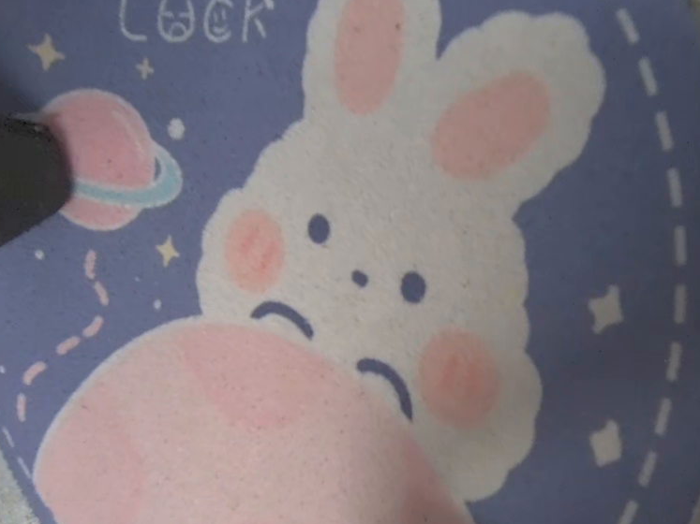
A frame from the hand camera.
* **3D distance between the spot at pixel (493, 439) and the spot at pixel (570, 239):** 3.5 centimeters
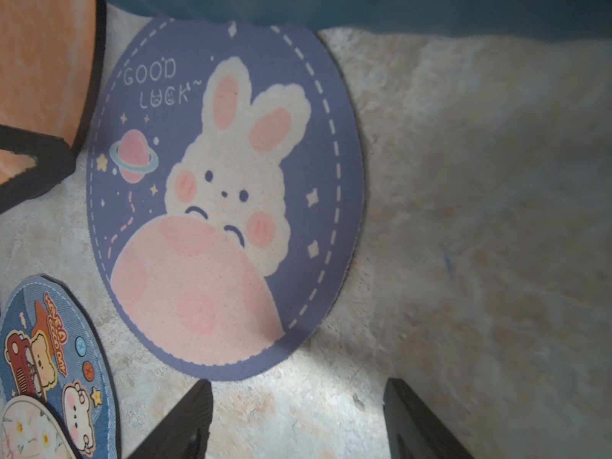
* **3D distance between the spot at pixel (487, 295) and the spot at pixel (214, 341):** 12.2 centimeters
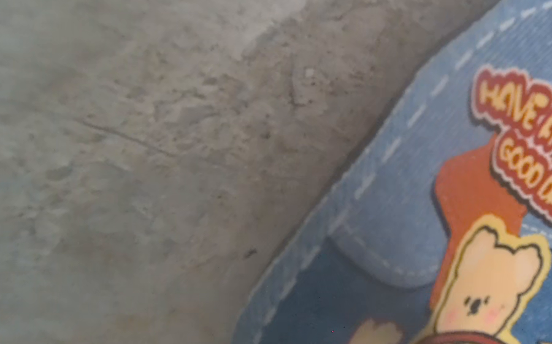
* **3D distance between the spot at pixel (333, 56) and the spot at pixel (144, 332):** 6.6 centimeters
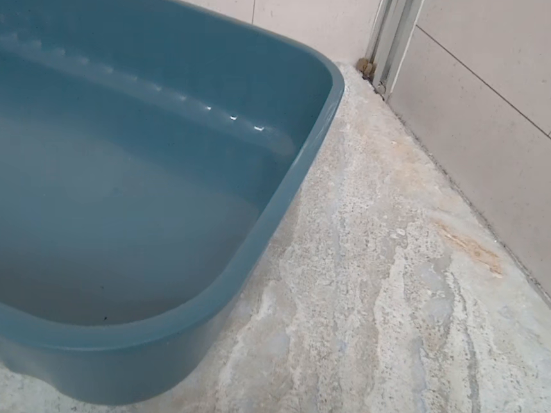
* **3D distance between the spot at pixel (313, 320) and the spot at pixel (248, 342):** 3.7 centimeters
